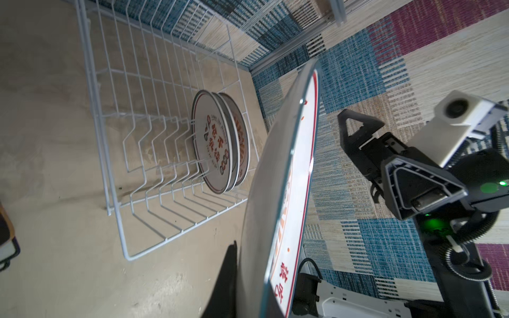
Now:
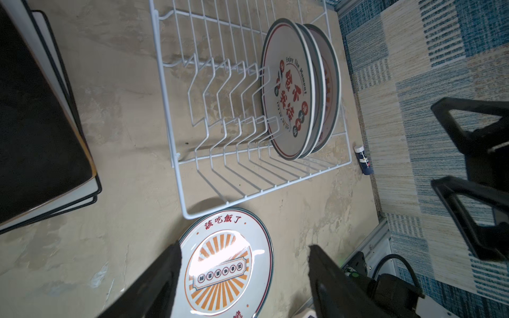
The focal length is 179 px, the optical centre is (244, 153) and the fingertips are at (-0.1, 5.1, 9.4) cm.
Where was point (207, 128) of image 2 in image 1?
[145, 173]
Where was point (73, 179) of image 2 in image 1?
out of view
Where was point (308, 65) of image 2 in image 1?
[224, 125]
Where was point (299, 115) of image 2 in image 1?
[224, 158]
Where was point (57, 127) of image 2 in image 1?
out of view
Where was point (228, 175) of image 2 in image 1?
[164, 213]
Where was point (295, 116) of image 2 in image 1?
[221, 159]
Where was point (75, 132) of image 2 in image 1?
out of view
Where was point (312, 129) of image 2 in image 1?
[232, 170]
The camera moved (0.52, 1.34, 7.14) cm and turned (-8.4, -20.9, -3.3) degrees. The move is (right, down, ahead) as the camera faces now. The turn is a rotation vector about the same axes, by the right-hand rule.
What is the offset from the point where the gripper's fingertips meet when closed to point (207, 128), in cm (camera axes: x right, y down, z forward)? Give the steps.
In image 1: (145, 173)
Lens distortion: small, but non-square pixels can throw off triangulation
Depth by eye: about 31.4 cm
Right of the camera: about -6.5 cm
Down from the camera: about -4.2 cm
From the fingertips = (right, down, depth) - fingertips = (-6.5, -4.2, 31.4) - (-0.1, 5.1, 9.4) = (-6.4, -9.3, 22.0) cm
Would closing now pinch that exact spot? no
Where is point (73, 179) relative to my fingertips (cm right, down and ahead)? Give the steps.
In image 1: out of view, so can't triangulate
Depth by eye: about 18.9 cm
Right of the camera: about -18.1 cm
Down from the camera: about 2.6 cm
From the fingertips = (right, down, depth) - fingertips = (-18.1, 2.6, 18.9) - (-0.1, 5.1, 9.4) = (-18.0, -2.5, 9.5) cm
Would closing now pinch that exact spot? no
